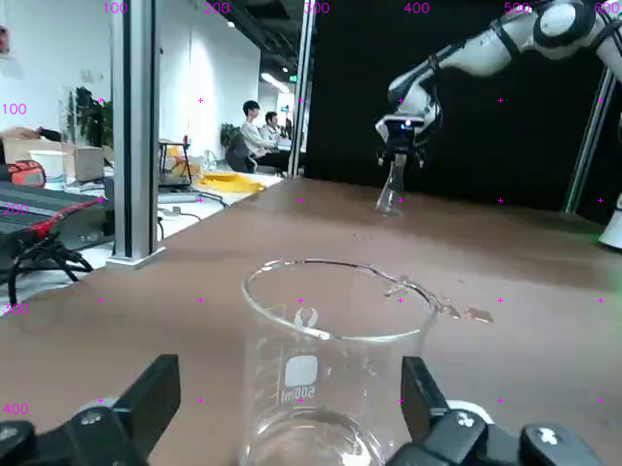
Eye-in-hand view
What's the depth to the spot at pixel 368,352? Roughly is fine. Close to 7in.
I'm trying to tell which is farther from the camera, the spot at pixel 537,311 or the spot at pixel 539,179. The more distant is the spot at pixel 539,179.
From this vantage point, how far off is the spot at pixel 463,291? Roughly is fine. Estimated at 21in.
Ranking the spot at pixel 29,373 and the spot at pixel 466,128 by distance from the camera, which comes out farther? The spot at pixel 466,128 lies farther out.
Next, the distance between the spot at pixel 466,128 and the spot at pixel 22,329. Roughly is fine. About 62in.
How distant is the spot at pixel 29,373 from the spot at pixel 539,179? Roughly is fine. roughly 68in
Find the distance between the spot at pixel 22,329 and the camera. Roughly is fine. Roughly 13in.
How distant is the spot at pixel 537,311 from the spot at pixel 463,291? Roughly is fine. That's roughly 4in.
